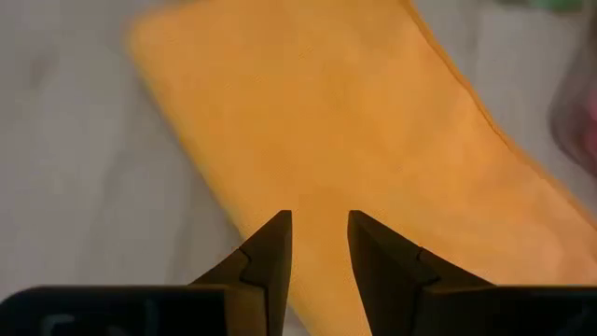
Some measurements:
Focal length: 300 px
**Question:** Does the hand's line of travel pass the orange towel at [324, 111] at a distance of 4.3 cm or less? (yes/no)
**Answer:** Yes.

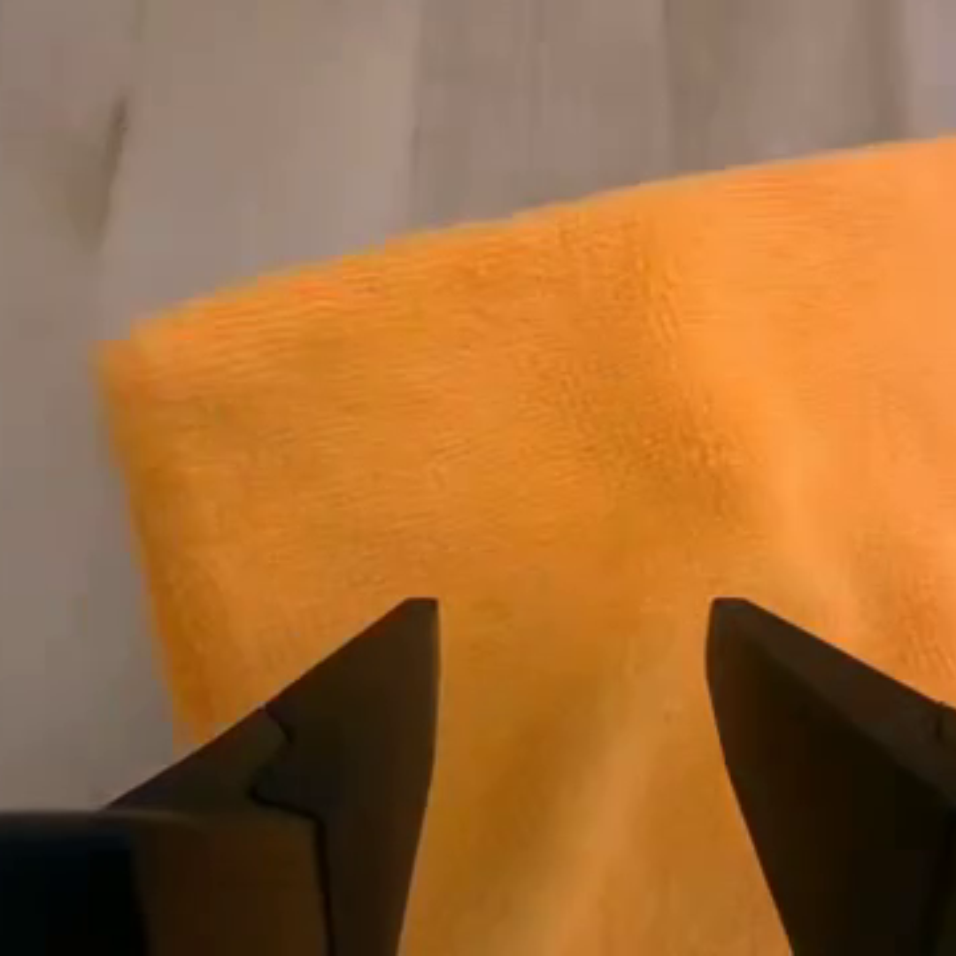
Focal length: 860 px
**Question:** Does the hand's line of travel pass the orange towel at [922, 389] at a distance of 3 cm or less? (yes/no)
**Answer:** No.

